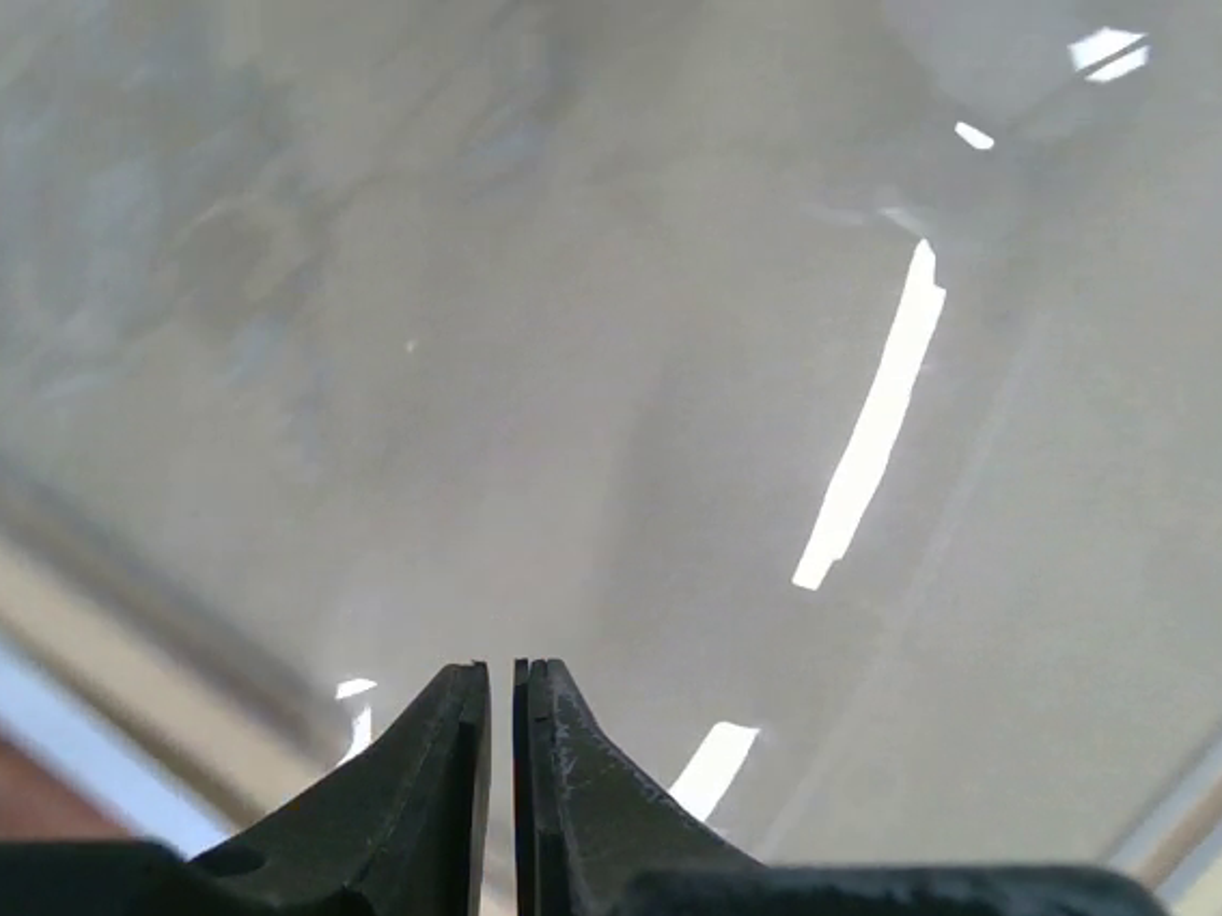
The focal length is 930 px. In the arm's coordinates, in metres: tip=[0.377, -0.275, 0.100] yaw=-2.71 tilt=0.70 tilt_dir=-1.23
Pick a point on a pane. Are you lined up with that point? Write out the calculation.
Pane: at (397, 289)
Going straight down, the gripper lands at: (495, 581)
Error right in the image ≈ -0.023 m
Error up in the image ≈ 0.069 m
Image right, in the arm's axes = (cos(yaw), sin(yaw)) = (cos(-2.71), sin(-2.71)) = (-0.908, -0.418)
Image up, in the arm's axes = (-sin(yaw), cos(yaw)) = (0.418, -0.908)
Move = error right × image right + error up × image up = -0.023 × (-0.908, -0.418) + 0.069 × (0.418, -0.908) = (0.050, -0.053) m
Target = tip + move = (0.377, -0.275) + (0.050, -0.053) = (0.427, -0.328) m
Distance to move = √(0.050² + (-0.053)²) = 0.073 m
Lined up (within 0.02 m)? 0.073 ≥ 0.02, so no
